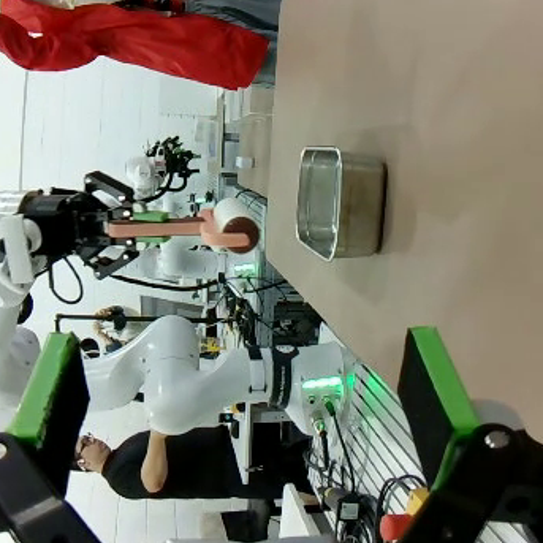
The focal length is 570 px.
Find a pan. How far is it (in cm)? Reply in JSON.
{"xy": [344, 203], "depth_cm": 59.7}
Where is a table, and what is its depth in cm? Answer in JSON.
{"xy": [539, 41], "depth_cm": 35.3}
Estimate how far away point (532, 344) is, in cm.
34.3
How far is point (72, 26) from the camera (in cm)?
168.2
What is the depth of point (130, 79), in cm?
477.6
